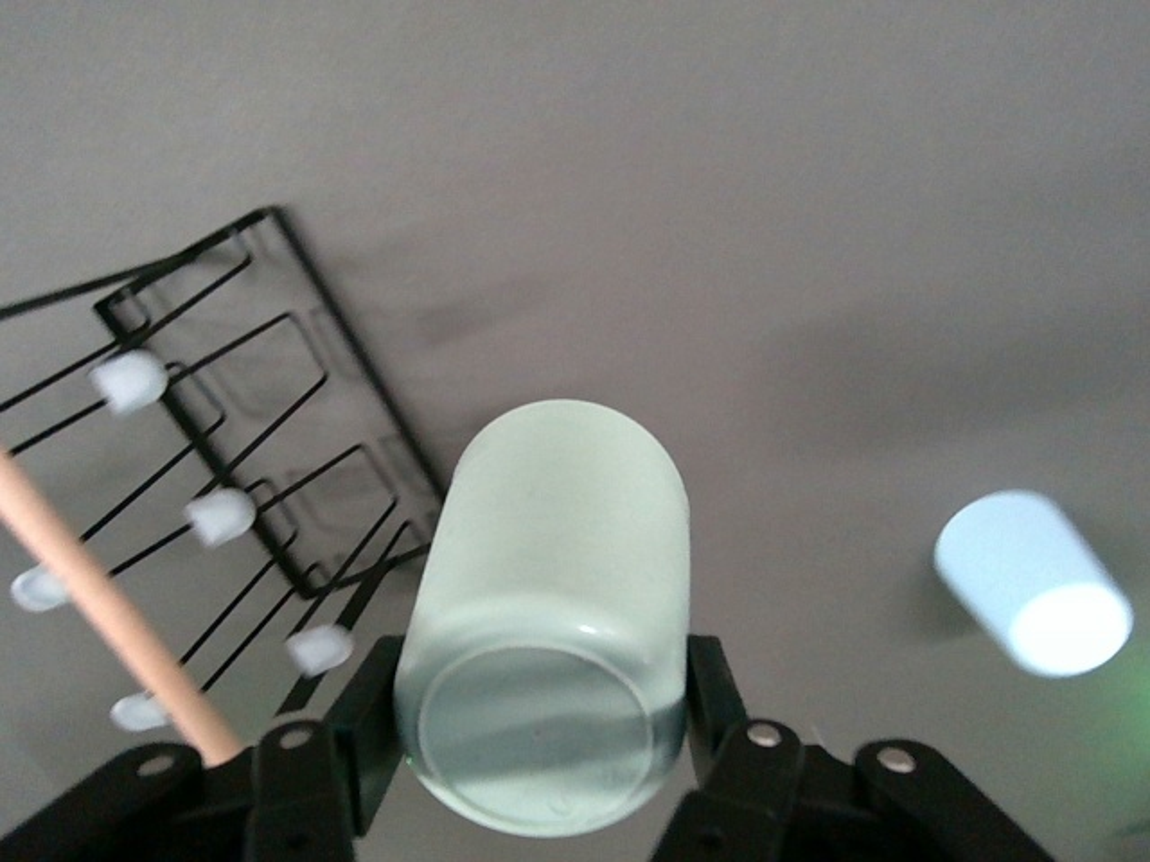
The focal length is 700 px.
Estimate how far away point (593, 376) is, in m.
0.406
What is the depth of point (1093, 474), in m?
0.407
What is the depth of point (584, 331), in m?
0.396
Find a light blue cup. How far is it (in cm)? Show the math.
Pixel: (1037, 584)
Edge pixels: (983, 628), (1086, 542)
Size in the image = √((1086 - 983)² + (628 - 542)²) = 134 px
Real size ≈ 7.3 cm
Distance from the camera = focal length · real size / size in the image = 700 · 7.3 / 134 = 38.1 cm
